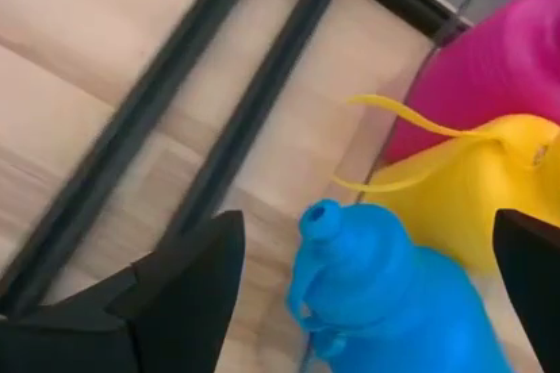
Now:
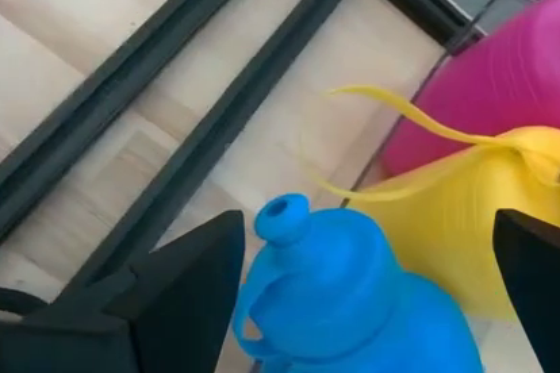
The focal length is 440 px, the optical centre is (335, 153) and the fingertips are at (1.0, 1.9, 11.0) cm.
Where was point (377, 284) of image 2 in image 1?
[399, 267]
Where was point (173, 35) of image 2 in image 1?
[185, 60]
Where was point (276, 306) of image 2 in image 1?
[322, 290]
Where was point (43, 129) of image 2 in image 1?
[86, 160]
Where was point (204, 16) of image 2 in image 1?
[207, 38]
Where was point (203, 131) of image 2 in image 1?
[224, 144]
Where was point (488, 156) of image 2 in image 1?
[476, 147]
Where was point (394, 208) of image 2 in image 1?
[402, 196]
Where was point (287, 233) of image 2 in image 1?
[327, 232]
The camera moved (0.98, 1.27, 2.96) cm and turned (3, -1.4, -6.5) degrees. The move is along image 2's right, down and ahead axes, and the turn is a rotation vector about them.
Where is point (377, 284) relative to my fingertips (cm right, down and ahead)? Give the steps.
Match in image 1: (399, 267)
Lens distortion: small
Corrected for the turn = (399, 267) rotated by (-3, 1.4, 6.5) degrees = (396, 300)
Shift in x = 396 − 377 = 19 px
Pixels from centre = 396 − 335 = 61 px
Depth = (focal length × move right − pixels from centre × move ahead) / shift = (440 × 0.98 − 61 × 2.96) / 19 = (431.2 − 180.56) / 19 = 250.64 / 19 = 13.2 cm
Right of the camera = (x − centre x) × depth / focal length = (377 − 335) × 13.2 / 440 = 1.3 cm
Down from the camera = (y − centre y) × depth / focal length = (284 − 153) × 13.2 / 440 = 3.9 cm
Offset = (right, down, depth) − fingertips = (1.3, 3.9, 13.2) − (1.0, 1.9, 11.0) = (0.3, 2.0, 2.2) cm
Between the fingers? no
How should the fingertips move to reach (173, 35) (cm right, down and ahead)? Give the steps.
Match in image 1: (185, 60)
Lens distortion: small
Corrected for the turn = (185, 60) rotated by (-3, 1.4, 6.5) degrees = (208, 69)
Shift in x = 208 − 173 = 35 px
Pixels from centre = 208 − 335 = -127 px
Depth = (focal length × move right − pixels from centre × move ahead) / shift = (440 × 0.98 − (-127) × 2.96) / 35 = (431.2 − (-375.92)) / 35 = 807.12 / 35 = 23.1 cm
Right of the camera = (x − centre x) × depth / focal length = (173 − 335) × 23.1 / 440 = -8.5 cm
Down from the camera = (y − centre y) × depth / focal length = (35 − 153) × 23.1 / 440 = -6.2 cm
Offset = (right, down, depth) − fingertips = (-8.5, -6.2, 23.1) − (1.0, 1.9, 11.0) = (-9.5, -8.1, 12.1) cm
Between the fingers? no
